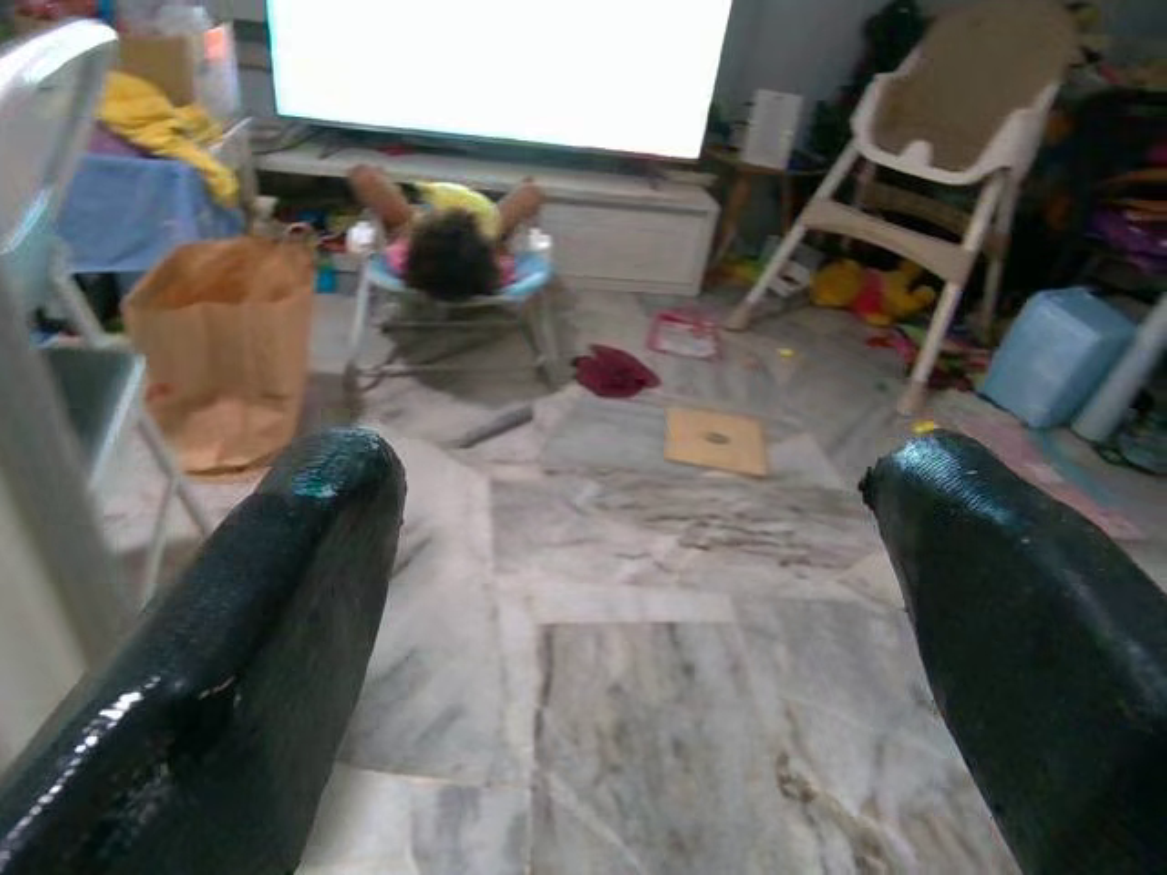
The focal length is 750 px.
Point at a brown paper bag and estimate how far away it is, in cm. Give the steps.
Location: (217, 347)
Edges: (211, 241), (246, 468)
Apparent size = sqrt((246 - 211)**2 + (468 - 241)**2) = 230 px
Physical size ~ 38.7 cm
Depth = focal length * physical size / apparent size = 750 * 38.7 / 230 = 126.2 cm
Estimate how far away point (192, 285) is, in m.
1.239
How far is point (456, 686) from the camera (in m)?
0.984
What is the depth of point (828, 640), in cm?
113.3
